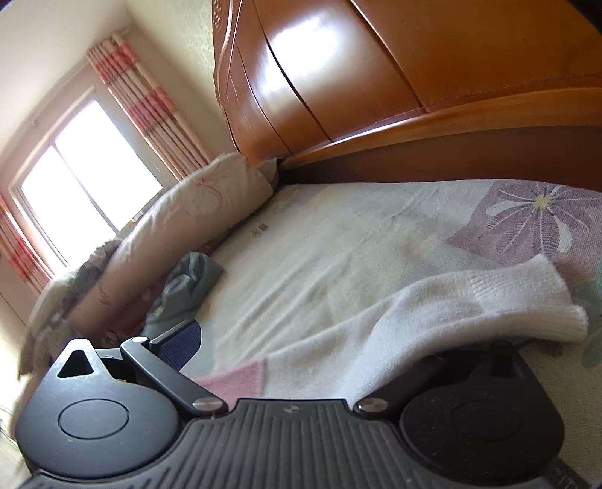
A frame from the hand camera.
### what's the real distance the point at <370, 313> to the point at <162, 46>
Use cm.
~255.1 centimeters

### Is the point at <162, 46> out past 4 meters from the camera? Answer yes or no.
no

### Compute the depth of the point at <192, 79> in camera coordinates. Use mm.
~1734 millimeters

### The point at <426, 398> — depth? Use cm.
~5.6 centimeters

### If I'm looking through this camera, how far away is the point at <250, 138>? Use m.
~0.988 meters

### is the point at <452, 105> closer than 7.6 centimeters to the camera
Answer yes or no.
no

